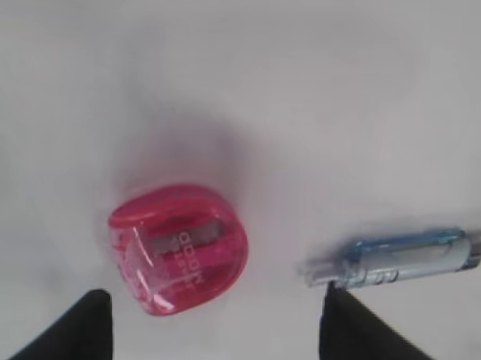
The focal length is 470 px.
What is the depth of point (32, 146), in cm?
13.9
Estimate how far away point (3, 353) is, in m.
0.16
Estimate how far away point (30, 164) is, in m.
0.14
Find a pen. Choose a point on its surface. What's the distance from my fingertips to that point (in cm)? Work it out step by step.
Where the fingertips would meet: at (218, 322), depth: about 12.0 cm
Pen: at (408, 258), depth: about 16.3 cm
Forward = object depth - fingertip depth = 16.3 - 12.0 = 4.3 cm
Right of the fingertips: about 6.6 cm
Down from the fingertips: about -1.1 cm
Total distance = sqrt(forward^2 + right^2 + down^2) = sqrt(4.3^2 + 6.6^2 + (-1.1)^2) = 8.0 cm
